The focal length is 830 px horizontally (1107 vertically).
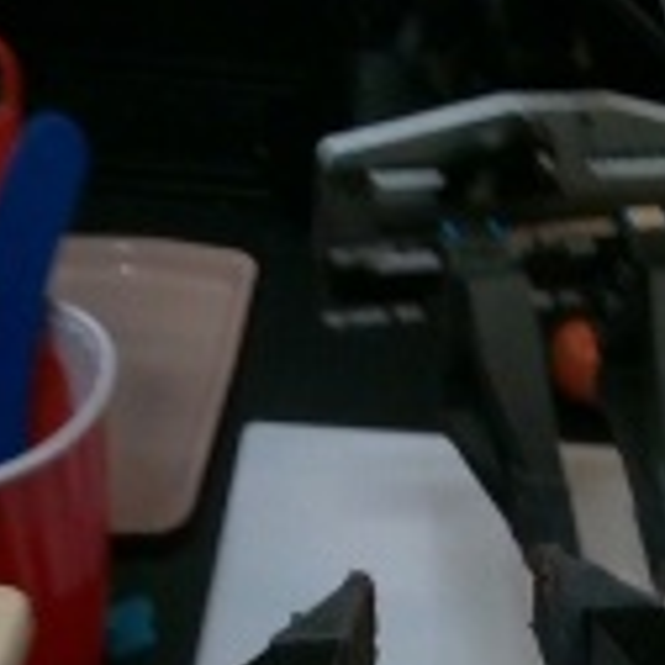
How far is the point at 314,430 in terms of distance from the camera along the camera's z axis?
1.457ft

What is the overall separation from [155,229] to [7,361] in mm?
304

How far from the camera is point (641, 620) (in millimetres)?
104

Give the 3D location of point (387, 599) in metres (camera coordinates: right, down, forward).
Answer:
(0.025, 0.089, 0.361)

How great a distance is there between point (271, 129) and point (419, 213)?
45.4 cm

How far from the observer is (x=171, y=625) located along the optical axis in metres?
0.35

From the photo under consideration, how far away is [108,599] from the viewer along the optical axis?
0.34m

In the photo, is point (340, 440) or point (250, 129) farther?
point (250, 129)

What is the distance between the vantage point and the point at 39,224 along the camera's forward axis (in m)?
0.33

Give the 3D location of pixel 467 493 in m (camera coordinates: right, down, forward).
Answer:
(0.068, 0.061, 0.409)

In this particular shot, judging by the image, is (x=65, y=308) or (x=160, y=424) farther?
(x=160, y=424)

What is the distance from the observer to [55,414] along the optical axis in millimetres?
341

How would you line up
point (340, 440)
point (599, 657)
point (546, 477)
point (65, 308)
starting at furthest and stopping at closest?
point (340, 440) → point (65, 308) → point (546, 477) → point (599, 657)

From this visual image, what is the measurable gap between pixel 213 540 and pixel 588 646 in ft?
0.97

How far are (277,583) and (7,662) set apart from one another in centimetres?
15.8

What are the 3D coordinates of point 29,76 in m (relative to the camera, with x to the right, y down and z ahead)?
(-0.275, -0.173, 0.825)

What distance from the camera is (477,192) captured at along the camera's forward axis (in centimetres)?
25.2

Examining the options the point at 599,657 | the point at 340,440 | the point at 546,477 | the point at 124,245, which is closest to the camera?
the point at 599,657

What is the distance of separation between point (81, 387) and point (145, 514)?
78 mm

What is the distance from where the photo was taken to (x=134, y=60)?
862 mm

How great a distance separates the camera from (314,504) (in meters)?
0.40

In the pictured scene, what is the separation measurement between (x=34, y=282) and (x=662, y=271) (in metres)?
0.23
